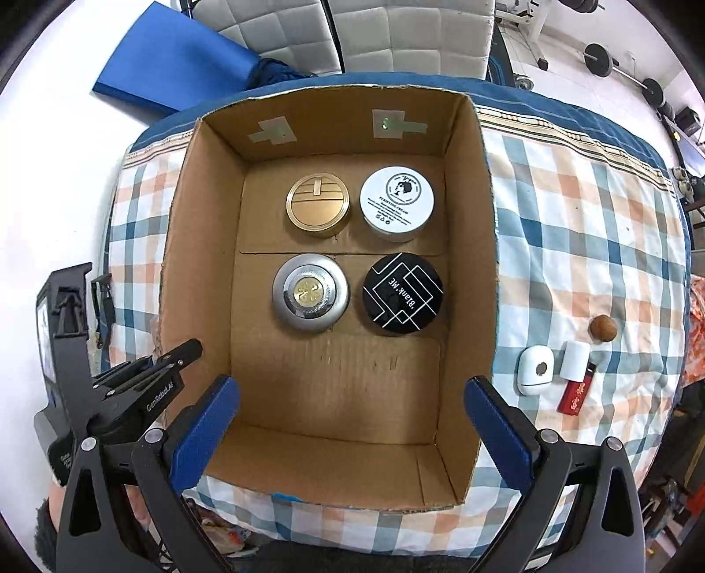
| viewer distance to pixel [409, 257] | 9.7 in. |
| pixel [425, 444] compared to pixel [229, 115], nearer | Pixel [229, 115]. |
| sensor-to-pixel [548, 196] distance | 9.7 in. |
| nearer to lens (pixel [434, 485] / pixel [200, 266]) | Pixel [434, 485]. |
| Euclidean distance pixel [200, 266] to pixel [434, 485] | 11.8 in. |
| pixel [532, 160] z-depth | 9.8 in. |
